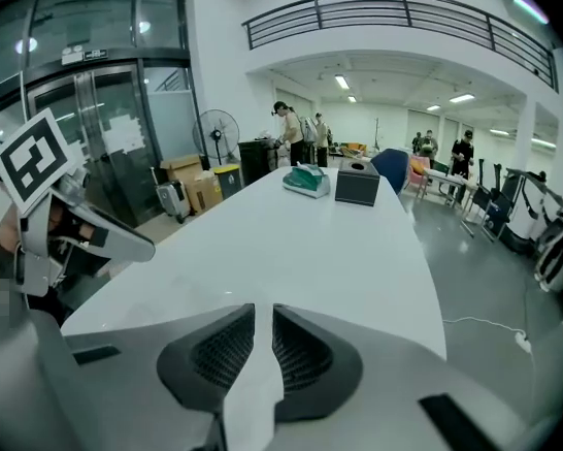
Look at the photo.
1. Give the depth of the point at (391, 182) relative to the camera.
About 1335 millimeters
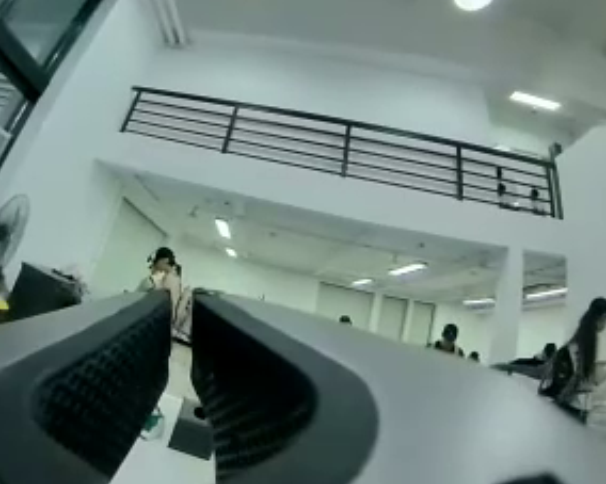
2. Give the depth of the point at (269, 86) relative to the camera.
About 4011 millimeters
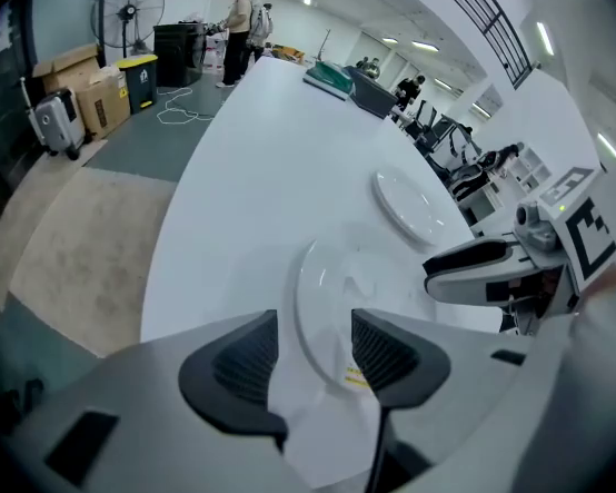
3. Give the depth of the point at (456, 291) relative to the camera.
About 116 millimeters
